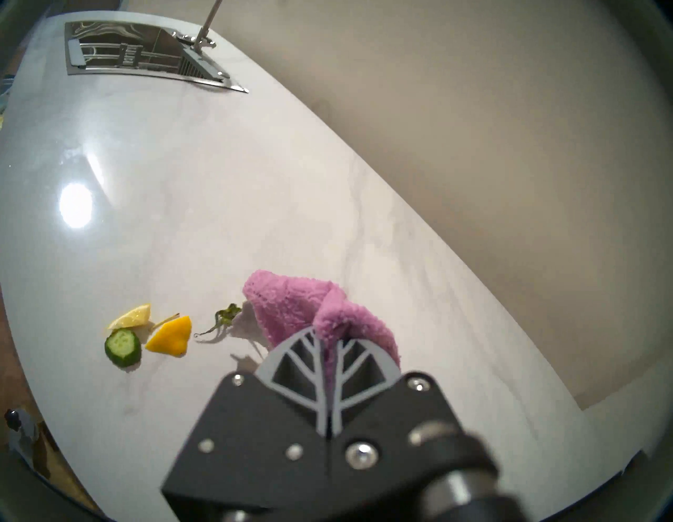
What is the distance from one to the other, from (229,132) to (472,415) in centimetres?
62.6

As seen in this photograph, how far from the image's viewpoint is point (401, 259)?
51.6cm

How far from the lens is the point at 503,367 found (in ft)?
1.558

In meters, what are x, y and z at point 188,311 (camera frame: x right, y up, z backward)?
(-0.129, -0.049, -0.220)

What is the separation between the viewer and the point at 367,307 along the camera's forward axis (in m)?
0.362

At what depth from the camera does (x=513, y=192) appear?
0.738 metres

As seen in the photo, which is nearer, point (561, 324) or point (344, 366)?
point (344, 366)

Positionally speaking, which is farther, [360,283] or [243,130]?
[243,130]

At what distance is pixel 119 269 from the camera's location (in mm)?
204

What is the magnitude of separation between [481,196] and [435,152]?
209 millimetres

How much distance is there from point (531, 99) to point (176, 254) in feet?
3.106

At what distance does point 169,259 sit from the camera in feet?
0.788

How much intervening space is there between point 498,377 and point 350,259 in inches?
14.47

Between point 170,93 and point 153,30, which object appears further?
point 153,30

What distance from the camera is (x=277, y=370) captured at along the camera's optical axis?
0.253 ft

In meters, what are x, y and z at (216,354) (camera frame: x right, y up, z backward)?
(-0.100, -0.083, -0.211)

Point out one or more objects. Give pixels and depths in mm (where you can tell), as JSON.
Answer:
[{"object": "cucumber slice", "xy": [123, 346], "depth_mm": 165}, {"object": "purple fluffy cloth", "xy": [291, 306]}, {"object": "green sprig", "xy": [224, 318], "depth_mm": 232}]

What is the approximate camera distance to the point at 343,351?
8.8cm
